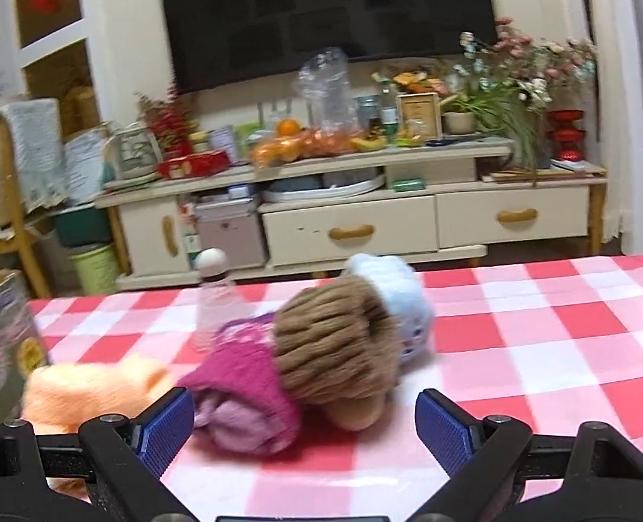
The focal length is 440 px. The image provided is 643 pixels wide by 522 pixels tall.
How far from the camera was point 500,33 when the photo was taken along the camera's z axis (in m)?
1.397

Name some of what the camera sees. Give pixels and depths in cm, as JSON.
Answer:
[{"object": "orange cloth", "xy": [90, 387], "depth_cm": 21.4}, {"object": "brown roll", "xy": [337, 350], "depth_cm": 22.4}, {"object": "magenta roll", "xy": [246, 400], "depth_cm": 22.7}]

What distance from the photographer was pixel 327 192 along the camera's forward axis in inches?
55.60

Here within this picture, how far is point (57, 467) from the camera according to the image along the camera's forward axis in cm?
7.7

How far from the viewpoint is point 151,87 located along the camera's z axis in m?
1.614

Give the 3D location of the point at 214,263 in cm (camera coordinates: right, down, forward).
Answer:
(-9.0, 0.2, 36.6)

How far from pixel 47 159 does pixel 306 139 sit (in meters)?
1.031

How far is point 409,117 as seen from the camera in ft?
4.611

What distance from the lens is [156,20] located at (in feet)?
4.976

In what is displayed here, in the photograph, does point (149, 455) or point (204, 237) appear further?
point (204, 237)

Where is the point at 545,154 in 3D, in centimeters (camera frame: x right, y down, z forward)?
(76.2, -36.8, 134.8)

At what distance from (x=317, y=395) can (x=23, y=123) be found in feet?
5.429

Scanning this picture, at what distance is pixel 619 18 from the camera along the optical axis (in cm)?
102.6

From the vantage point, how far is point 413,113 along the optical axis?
1.410 metres

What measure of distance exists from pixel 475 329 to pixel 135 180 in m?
1.439

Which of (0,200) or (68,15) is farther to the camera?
(68,15)

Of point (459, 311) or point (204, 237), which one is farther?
point (204, 237)

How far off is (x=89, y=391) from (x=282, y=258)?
125.2 centimetres
